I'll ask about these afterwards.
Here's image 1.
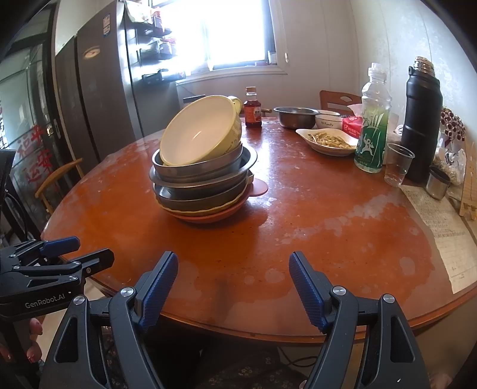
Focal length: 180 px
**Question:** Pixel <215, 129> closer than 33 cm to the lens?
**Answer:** Yes

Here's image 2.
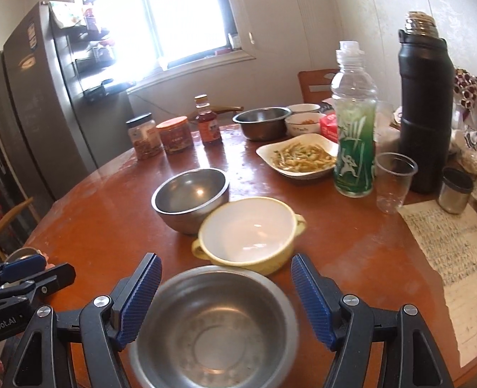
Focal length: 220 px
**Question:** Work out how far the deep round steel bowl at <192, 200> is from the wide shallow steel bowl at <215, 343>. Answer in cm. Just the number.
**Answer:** 22.6

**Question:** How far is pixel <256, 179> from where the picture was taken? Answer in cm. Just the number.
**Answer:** 43.0

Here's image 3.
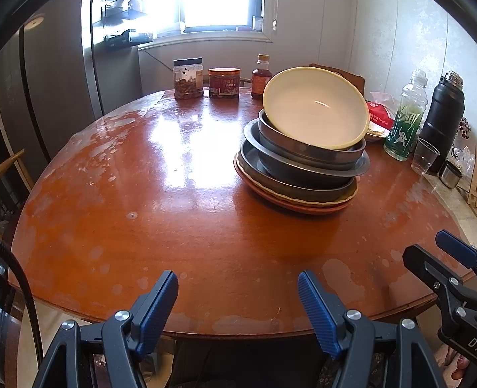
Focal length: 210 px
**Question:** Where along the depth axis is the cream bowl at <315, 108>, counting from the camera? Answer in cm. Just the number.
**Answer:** 19.6

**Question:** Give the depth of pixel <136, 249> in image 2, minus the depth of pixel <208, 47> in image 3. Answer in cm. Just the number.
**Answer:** -82.5

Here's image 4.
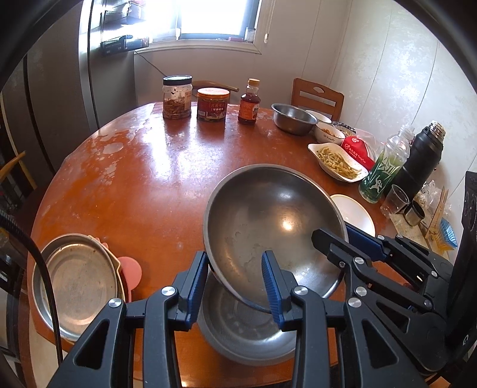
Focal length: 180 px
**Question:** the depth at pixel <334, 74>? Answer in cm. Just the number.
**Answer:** 104.6

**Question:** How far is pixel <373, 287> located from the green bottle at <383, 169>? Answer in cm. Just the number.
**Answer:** 38.7

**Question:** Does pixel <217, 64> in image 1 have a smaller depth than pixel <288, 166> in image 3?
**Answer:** No

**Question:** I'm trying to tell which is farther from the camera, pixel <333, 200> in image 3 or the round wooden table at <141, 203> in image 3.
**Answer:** round wooden table at <141, 203> in image 3

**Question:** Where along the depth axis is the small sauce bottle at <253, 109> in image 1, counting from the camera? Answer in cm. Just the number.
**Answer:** 58.2

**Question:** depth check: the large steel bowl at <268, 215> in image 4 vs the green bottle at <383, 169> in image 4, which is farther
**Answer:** green bottle

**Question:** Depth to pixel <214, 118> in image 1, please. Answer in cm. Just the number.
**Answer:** 21.3

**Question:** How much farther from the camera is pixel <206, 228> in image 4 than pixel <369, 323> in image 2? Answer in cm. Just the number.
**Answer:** 5.9

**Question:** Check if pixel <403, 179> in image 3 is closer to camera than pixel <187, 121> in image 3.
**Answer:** Yes

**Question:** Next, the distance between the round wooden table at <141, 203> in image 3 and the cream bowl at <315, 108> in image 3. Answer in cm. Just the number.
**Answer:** 22.5

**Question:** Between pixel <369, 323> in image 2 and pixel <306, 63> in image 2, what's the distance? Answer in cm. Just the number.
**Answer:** 151.2

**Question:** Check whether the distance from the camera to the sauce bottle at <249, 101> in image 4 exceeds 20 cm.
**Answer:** Yes

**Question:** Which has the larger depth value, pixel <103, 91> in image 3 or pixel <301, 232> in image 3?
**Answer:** pixel <103, 91> in image 3

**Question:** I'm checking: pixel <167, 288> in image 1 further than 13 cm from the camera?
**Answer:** No

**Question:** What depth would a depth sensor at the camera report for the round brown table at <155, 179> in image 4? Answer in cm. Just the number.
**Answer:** 33.2

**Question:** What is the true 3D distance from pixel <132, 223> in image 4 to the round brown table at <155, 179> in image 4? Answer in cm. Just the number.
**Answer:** 10.9

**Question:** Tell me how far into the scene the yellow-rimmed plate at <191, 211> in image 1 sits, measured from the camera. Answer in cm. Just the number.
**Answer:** 20.6

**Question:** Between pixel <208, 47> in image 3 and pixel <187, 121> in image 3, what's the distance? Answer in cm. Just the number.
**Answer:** 111.3

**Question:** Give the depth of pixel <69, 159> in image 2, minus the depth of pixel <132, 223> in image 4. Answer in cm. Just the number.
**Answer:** 65.3

